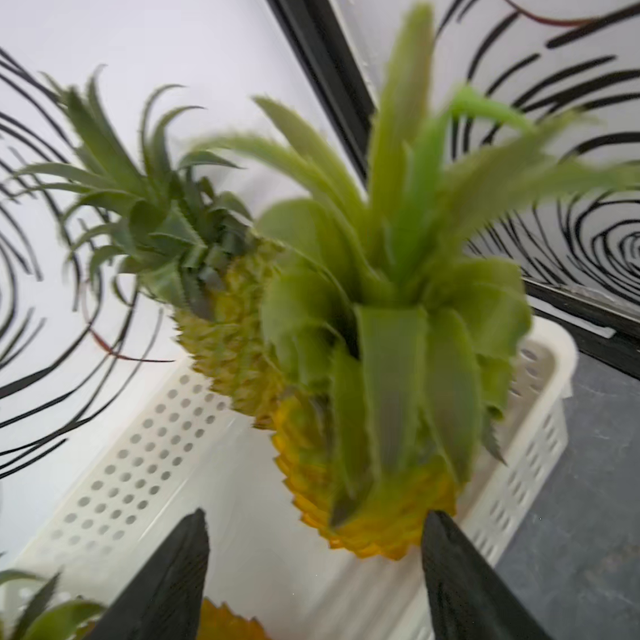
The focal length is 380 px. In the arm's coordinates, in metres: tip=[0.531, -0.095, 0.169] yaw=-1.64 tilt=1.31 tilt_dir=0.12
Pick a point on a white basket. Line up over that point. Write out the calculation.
White basket: pixel (188, 459)
Spot straight below the gripper: (499, 621)
Error right in the image ≈ -0.231 m
Error up in the image ≈ 0.124 m
Image right, in the arm's axes = (cos(yaw), sin(yaw)) = (cos(-1.64), sin(-1.64)) = (-0.069, -0.998)
Image up, in the arm's axes = (-sin(yaw), cos(yaw)) = (0.998, -0.069)
Move = error right * image right + error up * image up = -0.231 * (-0.069, -0.998) + 0.124 * (0.998, -0.069) = (0.140, 0.222) m
Target = tip + move = (0.531, -0.095) + (0.140, 0.222) = (0.671, 0.127) m
Length of the move = sqrt(0.140^2 + 0.222^2) = 0.262 m
Lined up to begin with (within 0.02 m)? 0.262 >= 0.02, so no
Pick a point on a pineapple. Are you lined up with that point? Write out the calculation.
Pineapple: pixel (180, 241)
Spot straight below the gripper: (499, 621)
Error right in the image ≈ -0.063 m
Error up in the image ≈ 0.127 m
Image right, in the arm's axes = (cos(yaw), sin(yaw)) = (cos(-1.64), sin(-1.64)) = (-0.069, -0.998)
Image up, in the arm's axes = (-sin(yaw), cos(yaw)) = (0.998, -0.069)
Move = error right * image right + error up * image up = -0.063 * (-0.069, -0.998) + 0.127 * (0.998, -0.069) = (0.131, 0.054) m
Target = tip + move = (0.531, -0.095) + (0.131, 0.054) = (0.662, -0.041) m
Length of the move = sqrt(0.131^2 + 0.054^2) = 0.142 m
Lined up (within 0.02 m)? 0.142 >= 0.02, so no
